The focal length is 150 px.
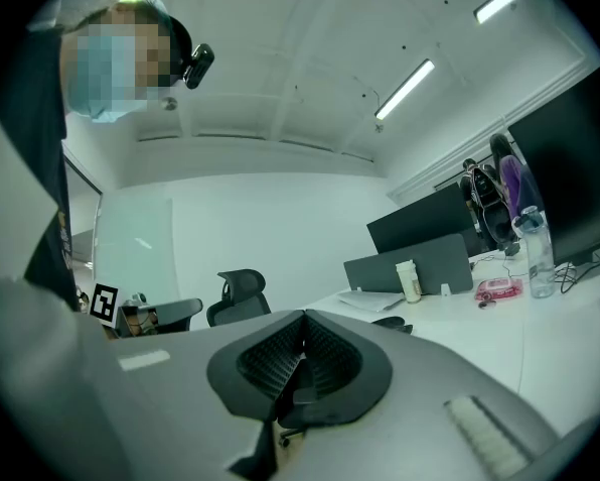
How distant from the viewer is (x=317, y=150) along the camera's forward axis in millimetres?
2892

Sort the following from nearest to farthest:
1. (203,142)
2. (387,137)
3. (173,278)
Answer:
1. (173,278)
2. (203,142)
3. (387,137)

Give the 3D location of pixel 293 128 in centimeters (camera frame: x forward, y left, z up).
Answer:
(258.6, 14.3, 221.2)

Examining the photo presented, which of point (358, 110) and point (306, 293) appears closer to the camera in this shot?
point (306, 293)

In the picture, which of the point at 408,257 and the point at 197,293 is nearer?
the point at 408,257

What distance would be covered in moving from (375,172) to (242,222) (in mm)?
3451

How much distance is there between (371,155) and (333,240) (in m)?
3.05

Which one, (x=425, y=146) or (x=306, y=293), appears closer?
(x=306, y=293)

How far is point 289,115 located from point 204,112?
147.5 centimetres

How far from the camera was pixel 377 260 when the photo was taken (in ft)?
2.77

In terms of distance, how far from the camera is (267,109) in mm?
2082

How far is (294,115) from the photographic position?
227.2 centimetres

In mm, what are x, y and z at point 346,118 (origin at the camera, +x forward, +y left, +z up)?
(2414, -912, 2402)

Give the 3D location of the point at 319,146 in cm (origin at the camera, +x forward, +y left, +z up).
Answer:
(300.7, -42.6, 207.2)

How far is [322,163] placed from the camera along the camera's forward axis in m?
2.86

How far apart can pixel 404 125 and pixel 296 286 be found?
4009 millimetres

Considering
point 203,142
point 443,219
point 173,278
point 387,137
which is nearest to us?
point 443,219

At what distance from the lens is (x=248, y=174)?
7.048ft

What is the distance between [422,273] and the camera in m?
0.59

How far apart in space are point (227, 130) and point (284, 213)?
2030 millimetres

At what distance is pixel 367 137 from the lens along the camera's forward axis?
2.94m

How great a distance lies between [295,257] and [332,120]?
271.5 centimetres

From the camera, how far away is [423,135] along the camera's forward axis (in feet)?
7.20
